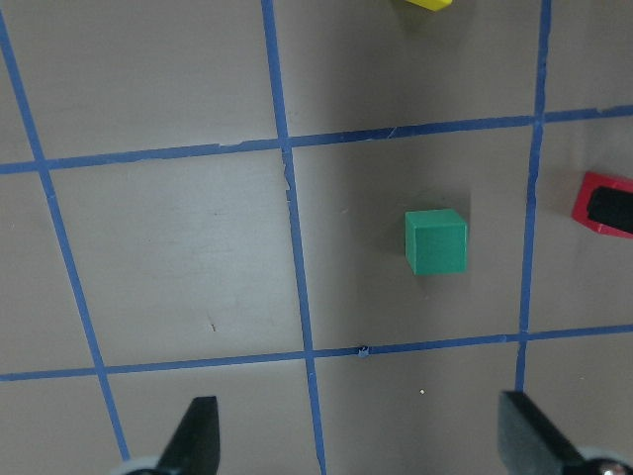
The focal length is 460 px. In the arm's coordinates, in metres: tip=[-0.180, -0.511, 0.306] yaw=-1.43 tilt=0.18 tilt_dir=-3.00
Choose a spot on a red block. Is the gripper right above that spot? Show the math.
Red block: pixel (594, 180)
Spot straight below the gripper: (332, 204)
Offset right in the picture ≈ 0.253 m
Offset up in the picture ≈ 0.021 m
Picture right, in the arm's axes = (cos(yaw), sin(yaw)) = (cos(-1.43), sin(-1.43)) = (0.140, -0.990)
Picture up, in the arm's axes = (-sin(yaw), cos(yaw)) = (0.990, 0.140)
Move = offset right × picture right + offset up × picture up = 0.253 × (0.140, -0.990) + 0.021 × (0.990, 0.140) = (0.056, -0.248) m
Goal = tip + move = (-0.180, -0.511) + (0.056, -0.248) = (-0.124, -0.759) m
Length of the move = √(0.056² + (-0.248)²) = 0.254 m
Lined up (within 0.02 m)? 0.254 ≥ 0.02, so no
